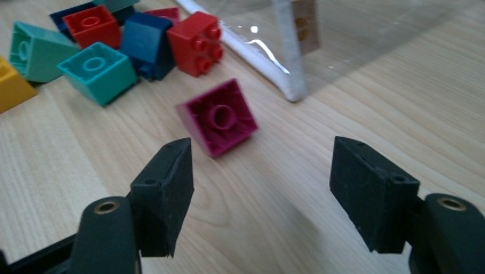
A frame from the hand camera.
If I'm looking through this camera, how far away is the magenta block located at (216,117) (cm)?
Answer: 13.8 cm
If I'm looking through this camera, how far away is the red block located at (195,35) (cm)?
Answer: 15.8 cm
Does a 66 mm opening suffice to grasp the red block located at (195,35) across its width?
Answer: Yes
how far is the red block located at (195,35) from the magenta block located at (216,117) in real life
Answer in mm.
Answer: 59 mm
